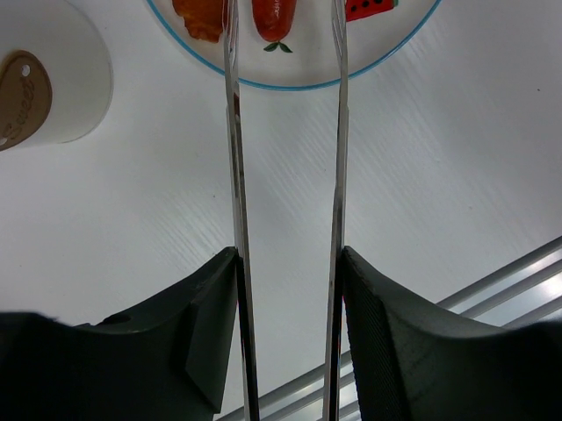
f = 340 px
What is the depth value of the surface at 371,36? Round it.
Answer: 0.22m
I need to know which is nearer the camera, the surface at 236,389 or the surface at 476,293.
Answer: The surface at 476,293
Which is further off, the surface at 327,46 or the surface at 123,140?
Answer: The surface at 123,140
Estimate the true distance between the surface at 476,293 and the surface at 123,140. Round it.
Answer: 0.31m
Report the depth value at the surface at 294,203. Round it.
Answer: 0.27m
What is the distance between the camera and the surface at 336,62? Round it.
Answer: 0.23m
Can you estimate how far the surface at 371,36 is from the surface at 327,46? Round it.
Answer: 0.03m
